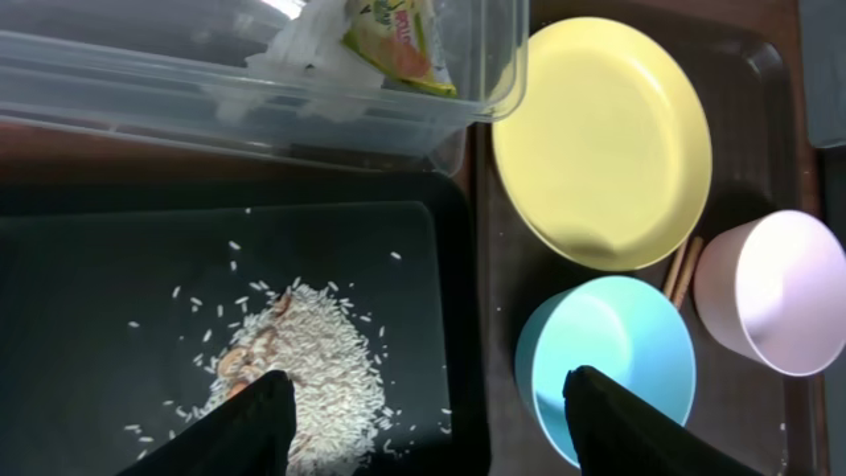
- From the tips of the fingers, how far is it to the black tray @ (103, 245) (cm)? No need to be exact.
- roughly 22 cm
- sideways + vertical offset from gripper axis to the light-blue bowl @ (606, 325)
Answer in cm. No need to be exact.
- 13 cm to the right and 11 cm down
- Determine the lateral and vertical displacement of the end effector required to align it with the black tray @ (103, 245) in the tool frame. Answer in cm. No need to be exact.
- 18 cm to the left and 3 cm down
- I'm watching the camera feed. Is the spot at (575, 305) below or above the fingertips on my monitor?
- above
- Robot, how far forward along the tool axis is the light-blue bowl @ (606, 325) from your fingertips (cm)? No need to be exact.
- roughly 17 cm
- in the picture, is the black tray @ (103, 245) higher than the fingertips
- yes
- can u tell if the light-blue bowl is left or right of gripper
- right
